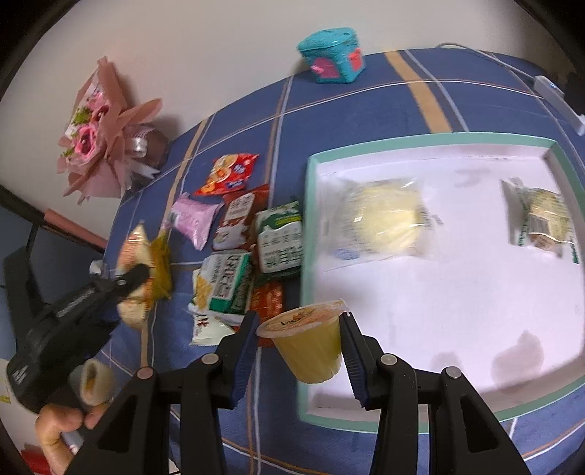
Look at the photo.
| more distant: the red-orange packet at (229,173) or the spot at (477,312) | The red-orange packet at (229,173) |
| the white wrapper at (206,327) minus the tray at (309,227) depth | 3 cm |
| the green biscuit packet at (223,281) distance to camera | 19 cm |
